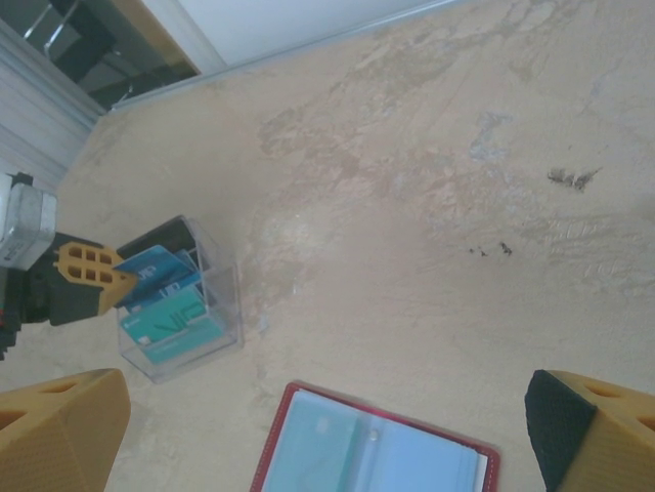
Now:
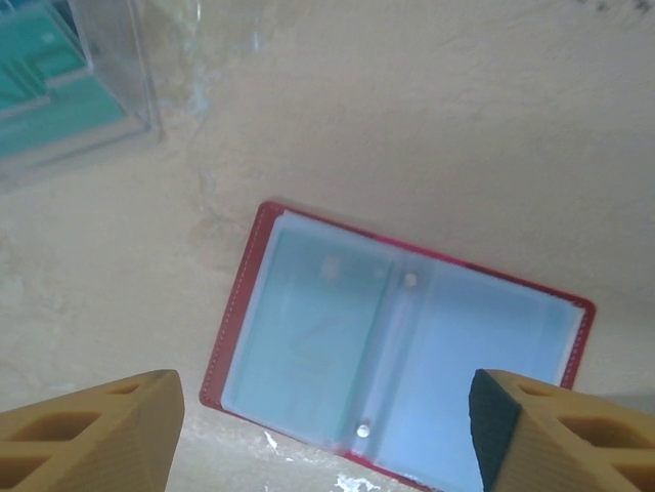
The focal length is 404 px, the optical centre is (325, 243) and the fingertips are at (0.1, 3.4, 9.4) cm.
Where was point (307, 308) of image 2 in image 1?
[307, 454]
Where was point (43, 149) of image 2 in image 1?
[182, 356]
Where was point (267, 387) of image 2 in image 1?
out of view
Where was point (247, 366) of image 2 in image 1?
out of view
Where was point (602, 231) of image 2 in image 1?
[501, 397]
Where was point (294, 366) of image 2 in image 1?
out of view
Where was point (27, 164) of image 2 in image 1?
[173, 365]
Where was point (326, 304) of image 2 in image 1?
[318, 452]
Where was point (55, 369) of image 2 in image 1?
out of view
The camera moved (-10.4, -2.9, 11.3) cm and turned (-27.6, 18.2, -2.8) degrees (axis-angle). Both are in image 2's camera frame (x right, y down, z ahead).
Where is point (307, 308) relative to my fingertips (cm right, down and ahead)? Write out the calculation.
Same point in image 1: (307, 454)
Lens distortion: small
Without the rotation = (307, 454) rotated by (27.6, -18.2, 2.8) degrees = (175, 243)
Parallax in x = 175 - 307 = -132 px
Pixels from centre = 175 - 325 = -150 px
Depth = (focal length * move right - pixels from centre * move ahead) / parallax = (404 * (-10.4) - (-150) * 11.3) / (-132) = (-4201.6 - (-1695)) / (-132) = -2506.6 / (-132) = 19.0 cm
Right of the camera = (x - centre x) * depth / focal length = (307 - 325) * 19.0 / 404 = -0.8 cm
Down from the camera = (y - centre y) * depth / focal length = (308 - 243) * 19.0 / 404 = 3.1 cm
From the fingertips = (right, down, depth) - fingertips = (-0.8, 3.1, 19.0) - (0.1, 3.4, 9.4) = (-0.9, -0.3, 9.6) cm
Is that point where the fingertips would close? no
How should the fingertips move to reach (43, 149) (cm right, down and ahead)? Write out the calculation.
Same point in image 1: (182, 356)
Lens distortion: small
Without the rotation = (182, 356) rotated by (27.6, -18.2, 2.8) degrees = (13, 146)
Parallax in x = 13 - 43 = -30 px
Pixels from centre = 13 - 325 = -312 px
Depth = (focal length * move right - pixels from centre * move ahead) / parallax = (404 * (-10.4) - (-312) * 11.3) / (-30) = (-4201.6 - (-3525.6)) / (-30) = -676 / (-30) = 22.5 cm
Right of the camera: about -15.8 cm
Down from the camera: about -5.3 cm
From the fingertips = (right, down, depth) - fingertips = (-15.8, -5.3, 22.5) - (0.1, 3.4, 9.4) = (-15.9, -8.7, 13.1) cm
Is that point where the fingertips would close? no
